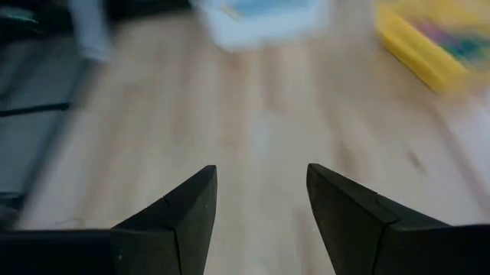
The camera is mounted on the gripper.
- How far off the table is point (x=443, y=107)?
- 0 mm
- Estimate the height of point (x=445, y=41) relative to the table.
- 39 mm
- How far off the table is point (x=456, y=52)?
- 40 mm
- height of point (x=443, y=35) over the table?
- 35 mm
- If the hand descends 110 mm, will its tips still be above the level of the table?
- yes
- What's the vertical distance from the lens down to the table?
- 247 mm
